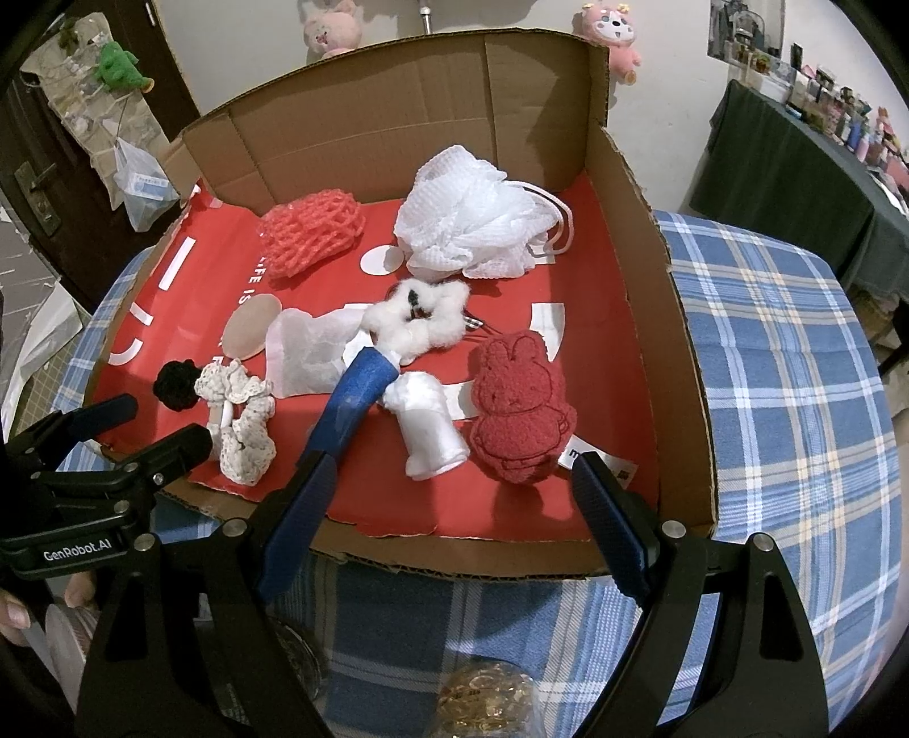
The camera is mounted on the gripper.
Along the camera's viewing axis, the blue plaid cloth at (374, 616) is 13.0 cm out.
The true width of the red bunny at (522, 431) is 4.3 cm.
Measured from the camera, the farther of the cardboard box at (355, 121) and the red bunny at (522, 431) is the cardboard box.
